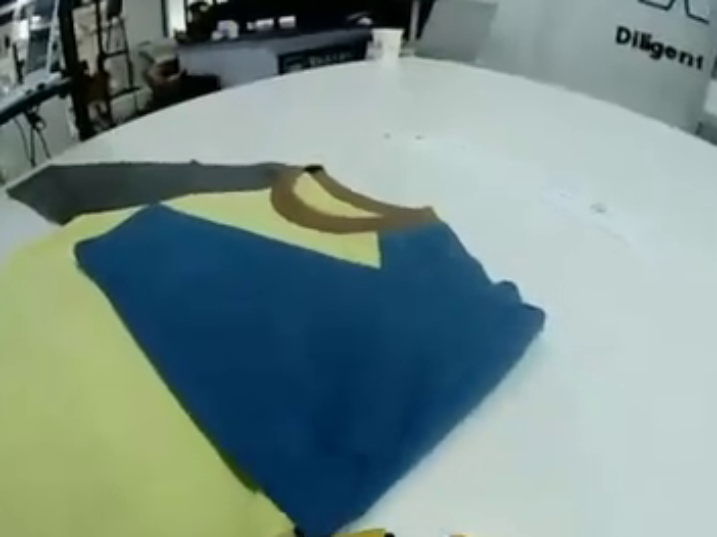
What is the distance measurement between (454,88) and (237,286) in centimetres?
60.5

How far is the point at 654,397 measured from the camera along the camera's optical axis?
0.164 meters

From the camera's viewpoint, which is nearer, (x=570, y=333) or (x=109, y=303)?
(x=570, y=333)

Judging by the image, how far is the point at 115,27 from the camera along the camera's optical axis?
9.790ft

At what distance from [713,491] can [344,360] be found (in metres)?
0.178

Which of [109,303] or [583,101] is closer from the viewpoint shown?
[109,303]

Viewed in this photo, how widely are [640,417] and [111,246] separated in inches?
13.77

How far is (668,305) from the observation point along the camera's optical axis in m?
0.219

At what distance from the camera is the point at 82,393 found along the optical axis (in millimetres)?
181

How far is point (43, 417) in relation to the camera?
0.169m

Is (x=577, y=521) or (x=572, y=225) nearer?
(x=577, y=521)

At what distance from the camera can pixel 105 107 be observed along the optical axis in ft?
11.266

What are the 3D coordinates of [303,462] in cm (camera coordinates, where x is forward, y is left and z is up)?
(14.6, 2.1, -7.0)

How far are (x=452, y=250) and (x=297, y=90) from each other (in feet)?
1.802

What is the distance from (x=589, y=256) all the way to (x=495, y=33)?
2.428 m

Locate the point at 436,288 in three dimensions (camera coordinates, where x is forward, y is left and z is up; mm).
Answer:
(227, -41, -11)

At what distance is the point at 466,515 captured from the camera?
5.10 inches

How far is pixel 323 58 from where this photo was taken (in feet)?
7.323

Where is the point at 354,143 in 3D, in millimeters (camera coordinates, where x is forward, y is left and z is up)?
(438, 6, 130)

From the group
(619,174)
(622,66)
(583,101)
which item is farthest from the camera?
(622,66)

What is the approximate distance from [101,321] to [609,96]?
263.9 centimetres

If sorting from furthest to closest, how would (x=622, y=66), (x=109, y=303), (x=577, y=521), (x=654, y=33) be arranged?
(x=622, y=66) → (x=654, y=33) → (x=109, y=303) → (x=577, y=521)

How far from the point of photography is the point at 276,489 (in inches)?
5.36
